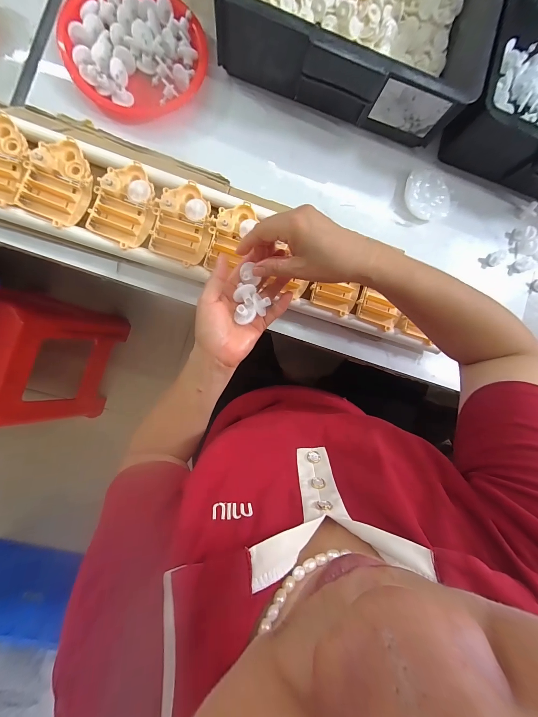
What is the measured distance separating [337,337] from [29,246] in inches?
17.29

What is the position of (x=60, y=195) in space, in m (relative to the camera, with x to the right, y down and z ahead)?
(-0.257, -0.201, 0.348)

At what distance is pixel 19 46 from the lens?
36.6 cm

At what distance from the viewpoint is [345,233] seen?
0.261 metres

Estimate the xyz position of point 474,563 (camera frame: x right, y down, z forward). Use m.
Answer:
(0.124, 0.123, 0.170)

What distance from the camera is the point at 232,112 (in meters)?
0.406

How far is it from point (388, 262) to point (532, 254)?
1.272 feet

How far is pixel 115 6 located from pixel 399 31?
0.400 m

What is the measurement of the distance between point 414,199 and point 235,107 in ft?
0.981

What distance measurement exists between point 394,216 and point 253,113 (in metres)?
0.261

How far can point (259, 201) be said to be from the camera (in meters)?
0.409

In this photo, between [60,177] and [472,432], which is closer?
[472,432]

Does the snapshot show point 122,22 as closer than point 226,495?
No

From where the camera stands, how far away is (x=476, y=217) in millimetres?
455

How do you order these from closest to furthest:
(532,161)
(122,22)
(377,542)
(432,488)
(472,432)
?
(377,542) < (432,488) < (472,432) < (122,22) < (532,161)

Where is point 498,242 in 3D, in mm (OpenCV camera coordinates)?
(375, -190, 462)

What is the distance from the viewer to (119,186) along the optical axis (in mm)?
350

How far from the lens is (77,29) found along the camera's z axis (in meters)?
0.358

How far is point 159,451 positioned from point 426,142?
1.928ft

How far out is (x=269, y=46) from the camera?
340 mm

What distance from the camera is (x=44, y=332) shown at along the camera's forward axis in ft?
2.392

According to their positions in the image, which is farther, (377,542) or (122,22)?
(122,22)

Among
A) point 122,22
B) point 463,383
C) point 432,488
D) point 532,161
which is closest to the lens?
point 432,488
